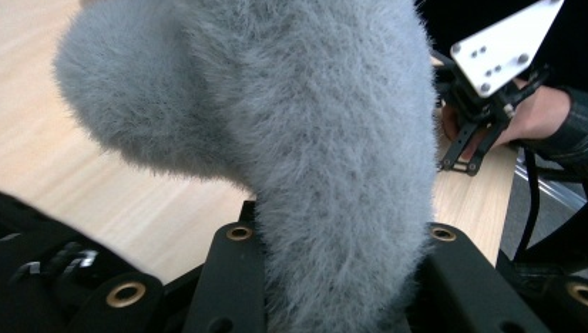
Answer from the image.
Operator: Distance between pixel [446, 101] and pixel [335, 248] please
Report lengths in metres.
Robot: Roughly 0.305 meters.
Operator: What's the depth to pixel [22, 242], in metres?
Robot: Roughly 0.215 meters.
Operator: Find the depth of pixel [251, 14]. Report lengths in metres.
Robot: Roughly 0.061 meters.
